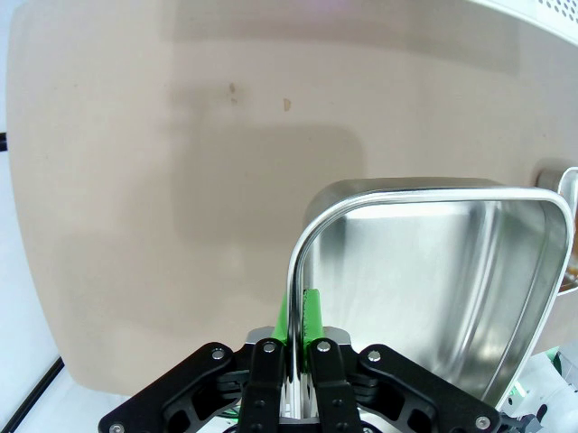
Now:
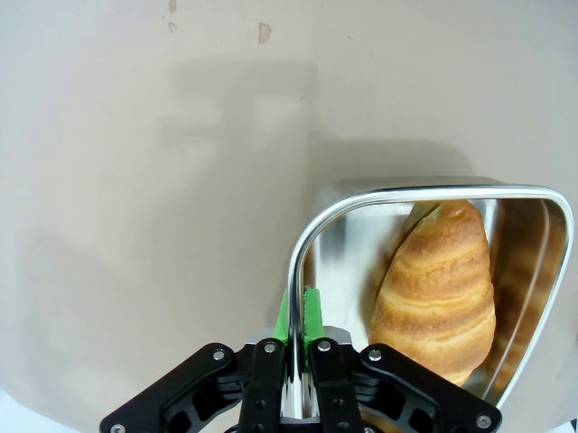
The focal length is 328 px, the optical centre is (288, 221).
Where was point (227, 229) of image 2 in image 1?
[274, 214]
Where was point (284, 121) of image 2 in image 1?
[302, 152]
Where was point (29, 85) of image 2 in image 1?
[131, 134]
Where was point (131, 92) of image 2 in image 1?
[212, 140]
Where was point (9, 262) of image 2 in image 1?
[110, 258]
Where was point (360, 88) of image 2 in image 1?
[340, 131]
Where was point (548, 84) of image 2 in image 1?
[452, 109]
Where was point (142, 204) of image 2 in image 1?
[223, 204]
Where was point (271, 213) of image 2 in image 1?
[299, 202]
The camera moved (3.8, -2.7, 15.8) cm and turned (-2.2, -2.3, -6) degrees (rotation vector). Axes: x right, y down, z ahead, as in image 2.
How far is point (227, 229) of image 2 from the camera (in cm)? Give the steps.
Same point in image 1: (274, 214)
Lens distortion: small
With the camera's turn undone = (274, 214) rotated by (2.2, 2.3, 6) degrees = (289, 201)
Parallax in x = 289 - 227 = 62 px
Pixels from centre = 289 - 288 = 1 px
Depth = (focal length * move right - pixels from centre * move ahead) / parallax = (328 * 3.8 - 1 * 15.8) / 62 = (1246.4 - 15.8) / 62 = 1230.6 / 62 = 19.8 cm
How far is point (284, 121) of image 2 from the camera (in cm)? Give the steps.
Same point in image 1: (302, 152)
Lens distortion: small
With the camera's turn undone = (302, 152) rotated by (2.2, 2.3, 6) degrees = (323, 141)
Parallax in x = 323 - 284 = 39 px
Pixels from centre = 323 - 288 = 35 px
Depth = (focal length * move right - pixels from centre * move ahead) / parallax = (328 * 3.8 - 35 * 15.8) / 39 = (1246.4 - 553) / 39 = 693.4 / 39 = 17.8 cm
